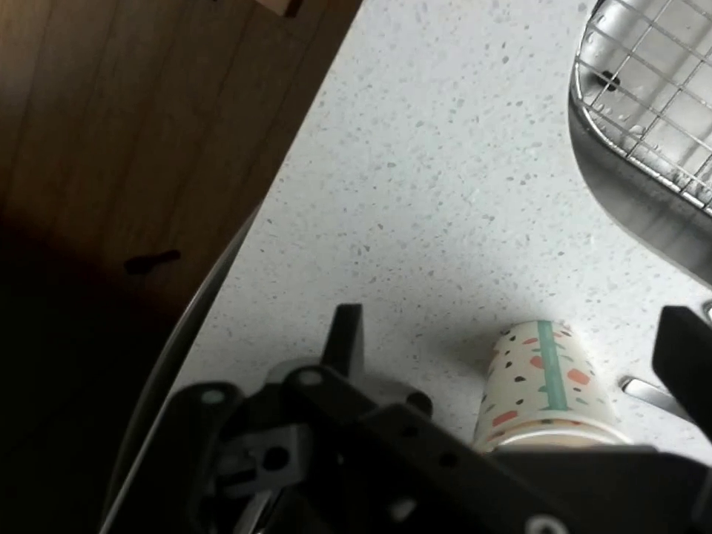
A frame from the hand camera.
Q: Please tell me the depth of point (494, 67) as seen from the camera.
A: Roughly 27.8 centimeters.
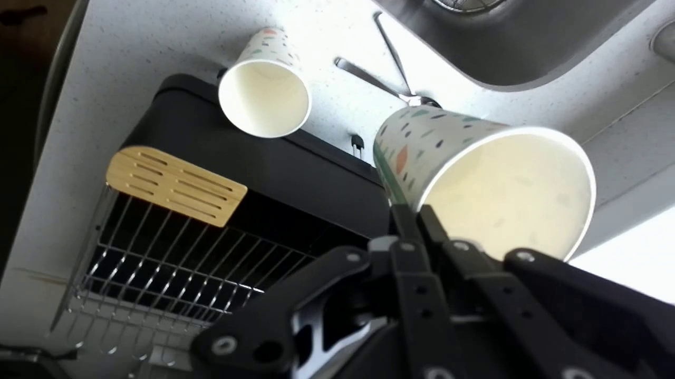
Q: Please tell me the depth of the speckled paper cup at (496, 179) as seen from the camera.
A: Roughly 21.5 centimeters.
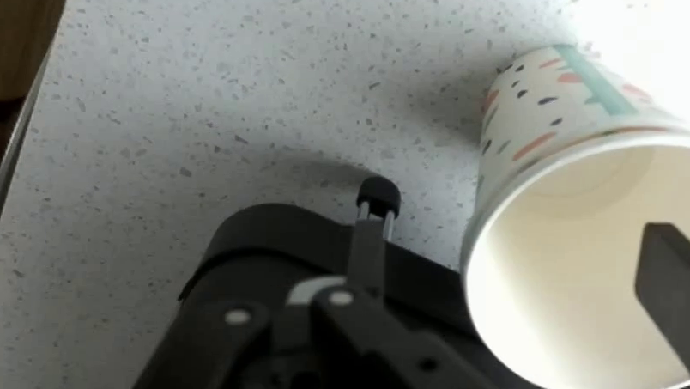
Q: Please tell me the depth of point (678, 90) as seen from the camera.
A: Roughly 25.4 centimeters.
